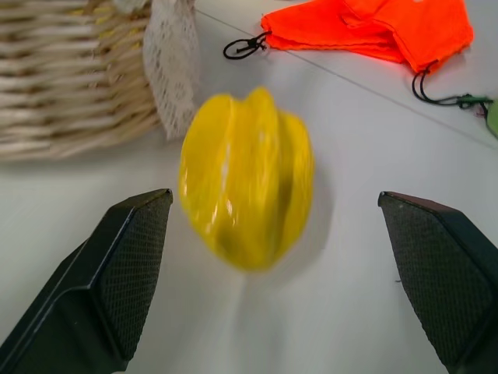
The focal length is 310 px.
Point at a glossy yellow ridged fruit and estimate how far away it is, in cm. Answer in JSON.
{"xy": [247, 164], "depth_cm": 14.4}
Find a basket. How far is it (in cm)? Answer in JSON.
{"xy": [76, 95], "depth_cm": 15.4}
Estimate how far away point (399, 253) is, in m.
0.089
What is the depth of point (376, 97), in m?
0.286
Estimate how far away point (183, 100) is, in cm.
18.2
